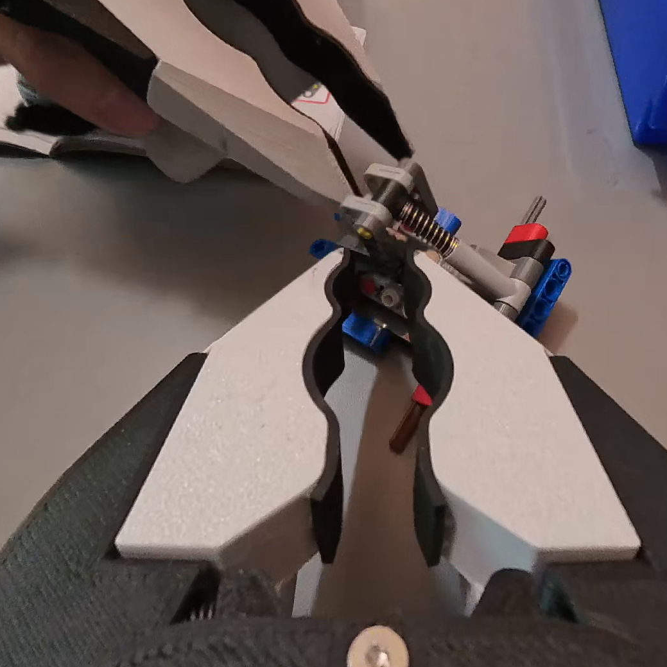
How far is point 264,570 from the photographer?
0.072m

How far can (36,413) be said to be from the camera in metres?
0.192

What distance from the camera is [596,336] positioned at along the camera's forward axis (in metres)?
0.171

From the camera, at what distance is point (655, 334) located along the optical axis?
0.168 meters

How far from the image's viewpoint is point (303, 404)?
0.278 feet

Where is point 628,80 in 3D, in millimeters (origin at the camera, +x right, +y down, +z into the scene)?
(130, -110, 207)

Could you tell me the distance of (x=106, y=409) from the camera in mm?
189

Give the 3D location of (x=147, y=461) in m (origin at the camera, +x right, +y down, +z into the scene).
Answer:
(-0.026, 0.018, 0.078)

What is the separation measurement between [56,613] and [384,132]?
14.8 centimetres

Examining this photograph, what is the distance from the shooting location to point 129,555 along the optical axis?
0.067 m

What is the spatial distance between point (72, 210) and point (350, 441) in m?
0.161

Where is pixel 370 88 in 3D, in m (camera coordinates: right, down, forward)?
(0.013, -0.076, 0.154)

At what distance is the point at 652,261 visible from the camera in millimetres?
180

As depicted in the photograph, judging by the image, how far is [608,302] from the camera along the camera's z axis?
17.6 centimetres
